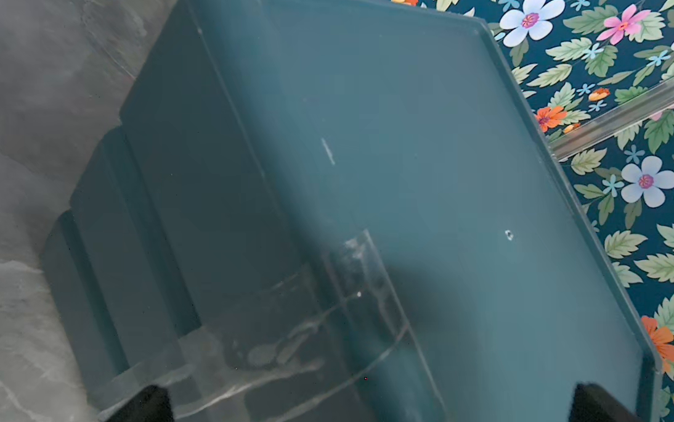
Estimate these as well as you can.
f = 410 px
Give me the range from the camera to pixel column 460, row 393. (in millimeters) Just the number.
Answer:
106
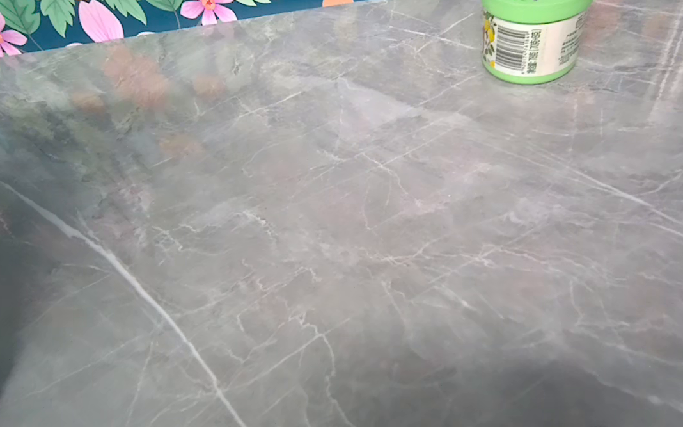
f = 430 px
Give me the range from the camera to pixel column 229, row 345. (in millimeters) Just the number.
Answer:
205
